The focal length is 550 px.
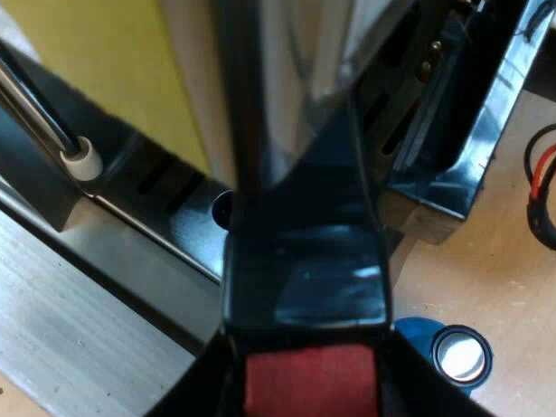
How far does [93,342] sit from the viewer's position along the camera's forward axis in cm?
22.7

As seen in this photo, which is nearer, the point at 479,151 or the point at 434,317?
the point at 479,151

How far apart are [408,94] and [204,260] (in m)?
0.127

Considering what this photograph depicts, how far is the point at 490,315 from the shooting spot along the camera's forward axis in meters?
0.285

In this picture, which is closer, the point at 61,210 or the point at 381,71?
the point at 61,210

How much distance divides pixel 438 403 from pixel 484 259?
0.237 metres

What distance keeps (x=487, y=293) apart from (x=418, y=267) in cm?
3.8

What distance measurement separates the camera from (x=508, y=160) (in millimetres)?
319

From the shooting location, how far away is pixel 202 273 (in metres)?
0.233

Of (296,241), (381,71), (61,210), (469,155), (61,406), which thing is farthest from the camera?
(381,71)

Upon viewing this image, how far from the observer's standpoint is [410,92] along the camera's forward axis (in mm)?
268

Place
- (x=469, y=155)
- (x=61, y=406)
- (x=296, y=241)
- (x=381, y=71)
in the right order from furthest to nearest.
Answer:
1. (x=381, y=71)
2. (x=61, y=406)
3. (x=469, y=155)
4. (x=296, y=241)

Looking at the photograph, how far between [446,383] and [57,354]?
7.33 inches

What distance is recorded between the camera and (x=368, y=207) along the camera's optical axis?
87 millimetres

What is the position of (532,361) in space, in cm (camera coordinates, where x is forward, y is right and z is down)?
(27.6, 12.9, 7.7)

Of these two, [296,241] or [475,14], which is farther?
[475,14]

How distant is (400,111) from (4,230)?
7.45 inches

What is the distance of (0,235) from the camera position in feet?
0.800

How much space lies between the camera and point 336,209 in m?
0.086

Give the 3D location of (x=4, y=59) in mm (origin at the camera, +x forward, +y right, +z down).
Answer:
(154, -76, -41)

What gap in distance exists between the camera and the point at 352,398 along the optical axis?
7.9cm

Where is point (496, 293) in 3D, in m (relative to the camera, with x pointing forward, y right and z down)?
(0.289, 0.116, 0.045)
